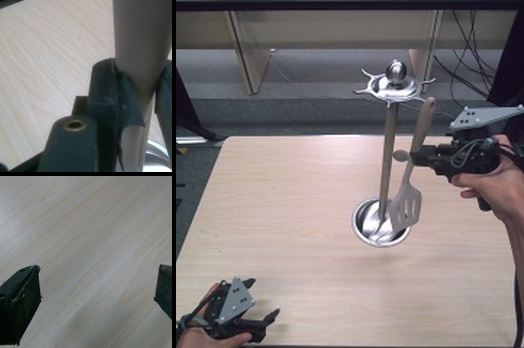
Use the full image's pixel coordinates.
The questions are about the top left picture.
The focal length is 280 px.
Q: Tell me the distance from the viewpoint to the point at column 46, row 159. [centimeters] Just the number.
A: 6.1
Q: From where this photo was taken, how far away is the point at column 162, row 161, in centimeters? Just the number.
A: 36.8
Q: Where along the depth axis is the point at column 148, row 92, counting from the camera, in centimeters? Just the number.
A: 9.9
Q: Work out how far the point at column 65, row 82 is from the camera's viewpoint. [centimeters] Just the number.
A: 47.5
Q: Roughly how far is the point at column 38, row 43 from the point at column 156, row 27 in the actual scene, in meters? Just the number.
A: 0.483
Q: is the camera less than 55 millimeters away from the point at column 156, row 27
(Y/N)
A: N
